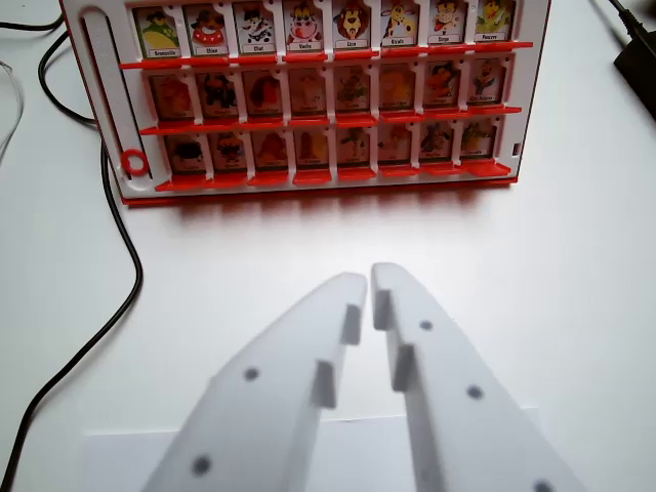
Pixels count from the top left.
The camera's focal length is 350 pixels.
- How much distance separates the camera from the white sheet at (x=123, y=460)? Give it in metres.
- approx. 0.217 metres
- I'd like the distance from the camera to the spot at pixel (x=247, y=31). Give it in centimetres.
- approx. 23.3 centimetres
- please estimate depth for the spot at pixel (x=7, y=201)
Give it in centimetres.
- approx. 28.2 centimetres
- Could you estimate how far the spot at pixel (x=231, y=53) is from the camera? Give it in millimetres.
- approx. 235 millimetres
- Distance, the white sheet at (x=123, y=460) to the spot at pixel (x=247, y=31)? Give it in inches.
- approx. 11.1 inches
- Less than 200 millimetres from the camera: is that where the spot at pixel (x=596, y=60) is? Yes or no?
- no
